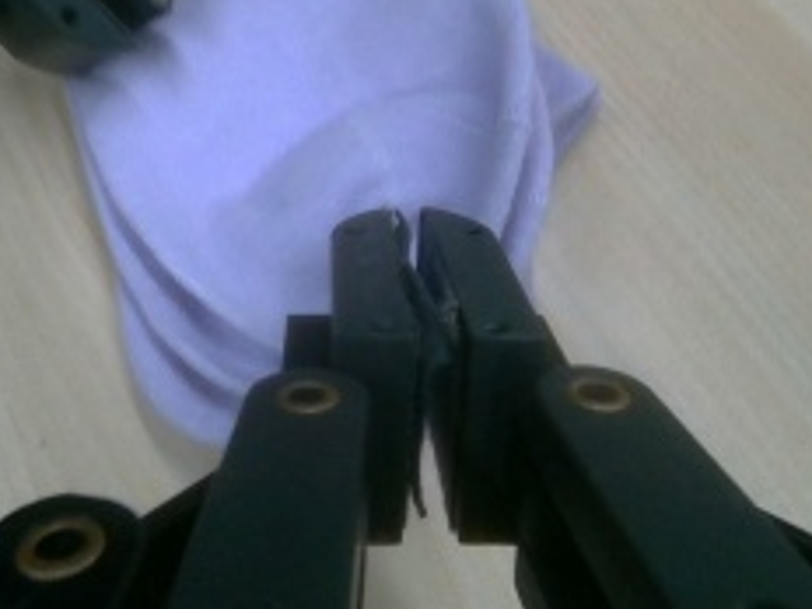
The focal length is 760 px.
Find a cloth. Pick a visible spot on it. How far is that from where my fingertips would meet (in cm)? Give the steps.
Where the fingertips would meet: pixel (394, 264), depth ≈ 11.2 cm
Cloth: pixel (344, 89), depth ≈ 14.3 cm
Forward = object depth - fingertip depth = 14.3 - 11.2 = 3.1 cm
Right of the fingertips ≈ -0.7 cm
Down from the fingertips ≈ -3.1 cm
Total distance = √(forward² + right² + down²) = √(3.1² + (-0.7)² + (-3.1)²) = 4.4 cm
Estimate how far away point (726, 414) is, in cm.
13.4
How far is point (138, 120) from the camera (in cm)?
13.8
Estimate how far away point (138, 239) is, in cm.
13.2
